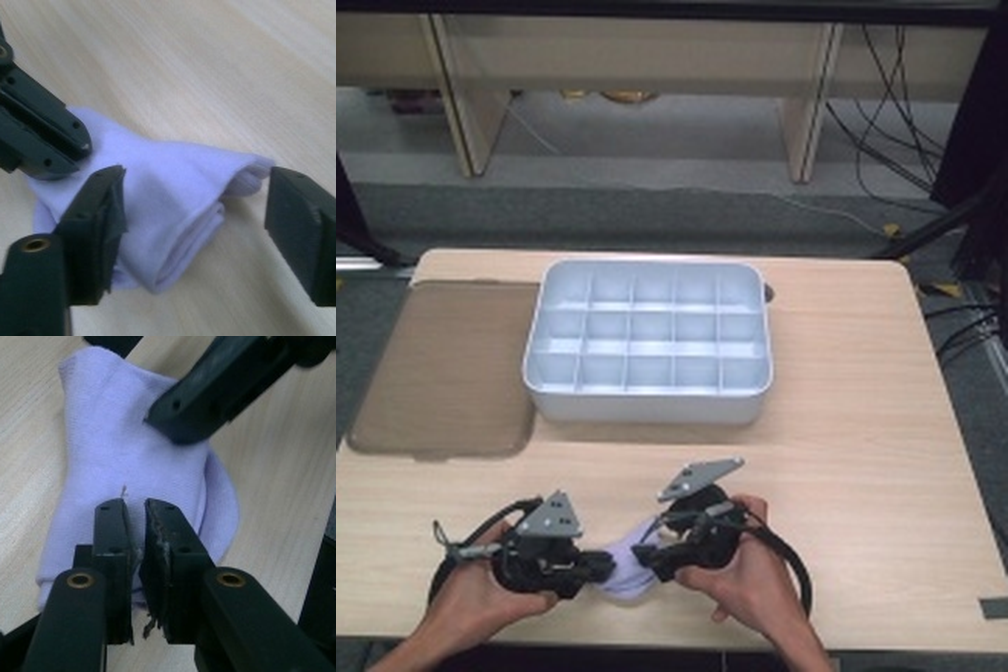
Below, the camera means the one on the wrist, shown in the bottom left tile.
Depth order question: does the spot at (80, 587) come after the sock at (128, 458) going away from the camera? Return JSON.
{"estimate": false}
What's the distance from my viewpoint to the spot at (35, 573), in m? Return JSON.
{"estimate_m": 0.111}
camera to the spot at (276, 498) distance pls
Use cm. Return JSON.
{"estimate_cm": 16.7}
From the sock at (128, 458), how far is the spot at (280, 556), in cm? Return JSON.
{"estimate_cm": 7.8}
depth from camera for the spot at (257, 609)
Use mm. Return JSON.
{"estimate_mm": 61}
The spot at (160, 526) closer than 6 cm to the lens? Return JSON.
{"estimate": false}
